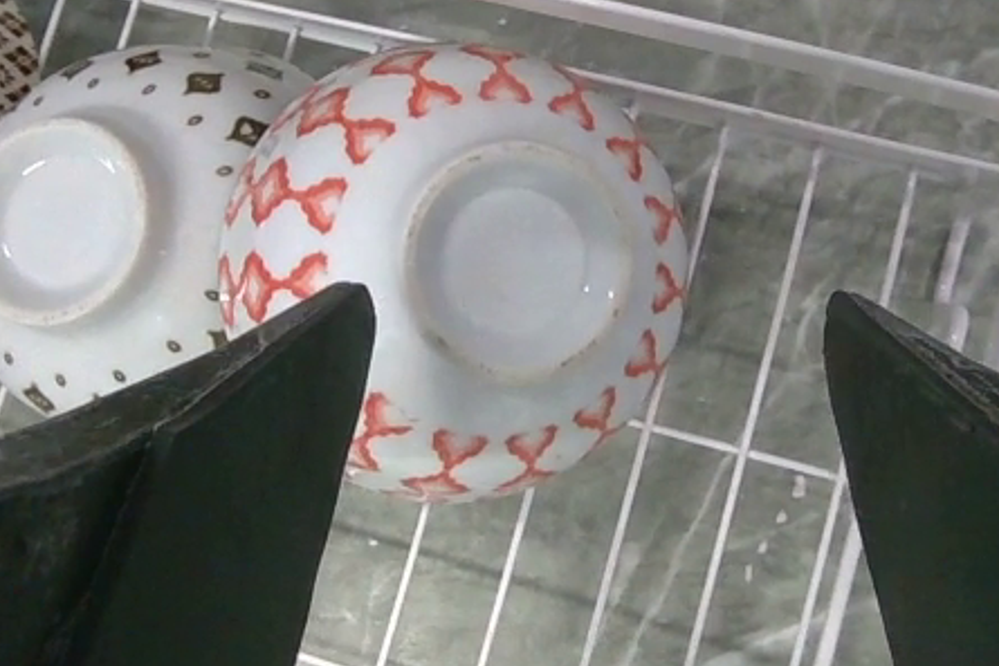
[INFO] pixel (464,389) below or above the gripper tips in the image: Below.
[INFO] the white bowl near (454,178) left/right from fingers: Left: 3cm.
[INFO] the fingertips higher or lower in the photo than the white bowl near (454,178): Lower.
